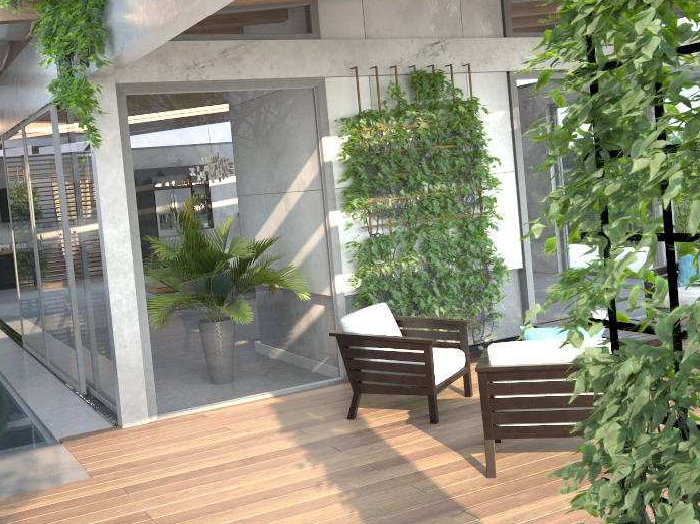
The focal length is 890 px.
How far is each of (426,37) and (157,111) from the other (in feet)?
8.69

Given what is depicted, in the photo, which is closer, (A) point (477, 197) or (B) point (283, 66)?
(B) point (283, 66)

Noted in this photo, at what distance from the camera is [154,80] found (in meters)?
6.92

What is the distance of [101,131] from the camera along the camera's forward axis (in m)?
6.38

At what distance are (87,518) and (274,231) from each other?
3.10 metres

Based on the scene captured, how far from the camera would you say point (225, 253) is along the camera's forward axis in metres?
7.32

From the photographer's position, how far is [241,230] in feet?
24.2

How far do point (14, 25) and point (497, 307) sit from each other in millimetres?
5383

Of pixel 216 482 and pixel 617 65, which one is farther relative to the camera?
pixel 216 482

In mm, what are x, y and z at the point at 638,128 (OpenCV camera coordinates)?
(652, -304, 2021)

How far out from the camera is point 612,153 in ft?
7.24

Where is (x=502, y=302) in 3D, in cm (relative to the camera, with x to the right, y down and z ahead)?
(148, 39, 873)

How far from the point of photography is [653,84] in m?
2.03

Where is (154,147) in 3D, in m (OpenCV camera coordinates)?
(-1.55, -0.91, 7.00)

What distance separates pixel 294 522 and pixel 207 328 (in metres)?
2.82

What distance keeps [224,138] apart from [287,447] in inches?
104

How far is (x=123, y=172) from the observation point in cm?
684

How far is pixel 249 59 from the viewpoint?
23.9 feet

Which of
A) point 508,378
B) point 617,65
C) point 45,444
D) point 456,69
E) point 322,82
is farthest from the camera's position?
point 456,69

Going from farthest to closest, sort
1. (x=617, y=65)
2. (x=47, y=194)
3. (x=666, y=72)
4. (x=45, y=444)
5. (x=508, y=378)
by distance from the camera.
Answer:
(x=47, y=194) → (x=45, y=444) → (x=508, y=378) → (x=617, y=65) → (x=666, y=72)

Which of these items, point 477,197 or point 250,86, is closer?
point 250,86

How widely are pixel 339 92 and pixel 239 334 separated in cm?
227

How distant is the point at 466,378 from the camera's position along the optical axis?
692cm
